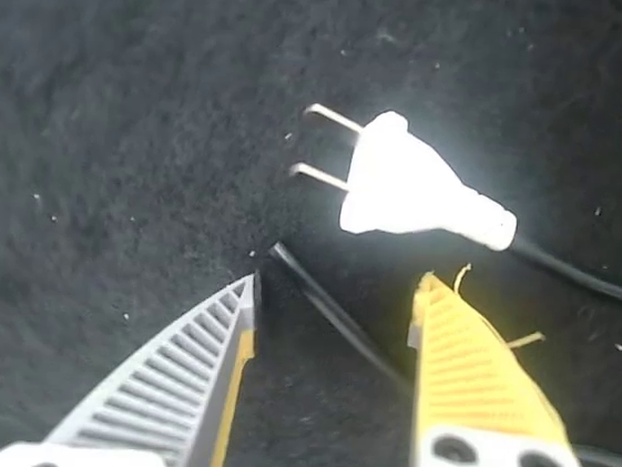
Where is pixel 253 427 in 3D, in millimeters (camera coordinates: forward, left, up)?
(130, 15, -49)

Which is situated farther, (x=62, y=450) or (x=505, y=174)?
(x=505, y=174)

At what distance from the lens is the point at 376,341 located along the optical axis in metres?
0.123

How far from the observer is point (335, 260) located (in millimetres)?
116

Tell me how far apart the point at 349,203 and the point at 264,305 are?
3.2 centimetres

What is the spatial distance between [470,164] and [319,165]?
33 mm

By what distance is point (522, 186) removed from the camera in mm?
111

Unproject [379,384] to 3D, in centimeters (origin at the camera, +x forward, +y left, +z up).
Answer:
(12.7, -1.7, -3.7)

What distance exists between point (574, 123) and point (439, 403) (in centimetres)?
6.6

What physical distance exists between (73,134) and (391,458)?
0.361ft

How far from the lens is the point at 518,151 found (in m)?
0.109

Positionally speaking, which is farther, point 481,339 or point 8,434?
point 8,434

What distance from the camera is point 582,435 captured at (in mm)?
131

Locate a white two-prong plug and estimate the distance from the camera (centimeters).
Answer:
(413, 190), 11.0 centimeters

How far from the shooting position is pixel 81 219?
0.374 feet

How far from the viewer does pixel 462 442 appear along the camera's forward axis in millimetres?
76

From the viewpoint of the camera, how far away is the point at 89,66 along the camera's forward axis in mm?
104

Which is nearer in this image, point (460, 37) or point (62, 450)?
point (62, 450)
